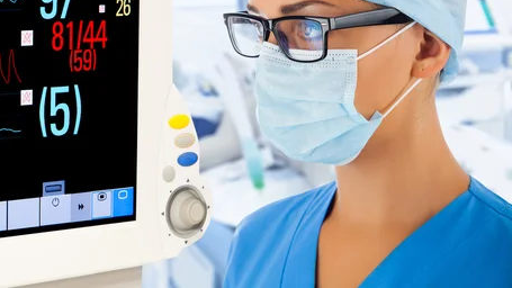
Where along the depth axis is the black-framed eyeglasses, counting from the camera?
The depth is 110.4 cm.
